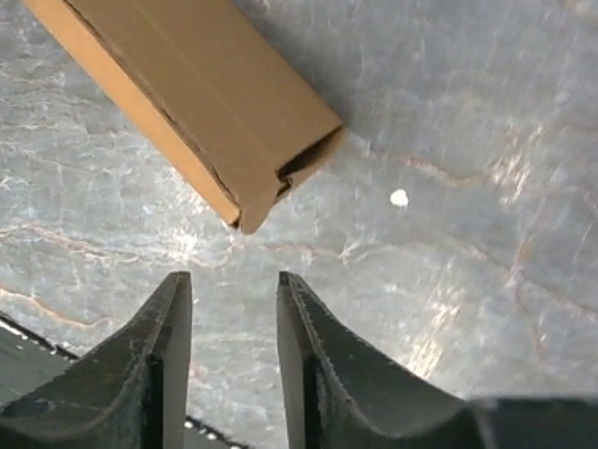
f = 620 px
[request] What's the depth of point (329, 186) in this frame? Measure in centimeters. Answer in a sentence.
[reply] Relative to the camera, point (329, 186) sits at a depth of 27.1 centimeters.
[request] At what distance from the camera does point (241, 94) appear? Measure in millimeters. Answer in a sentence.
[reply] The estimated depth of point (241, 94) from the camera is 210 millimeters.
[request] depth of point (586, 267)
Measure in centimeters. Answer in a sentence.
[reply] Measured from the camera, point (586, 267) is 25.7 centimeters away.
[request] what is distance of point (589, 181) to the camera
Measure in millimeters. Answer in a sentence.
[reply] Measured from the camera, point (589, 181) is 248 millimeters away.
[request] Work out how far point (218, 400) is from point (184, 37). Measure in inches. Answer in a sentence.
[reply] The distance separating point (218, 400) and point (184, 37) is roughly 7.4 inches.
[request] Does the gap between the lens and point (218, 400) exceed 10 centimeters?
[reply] Yep.
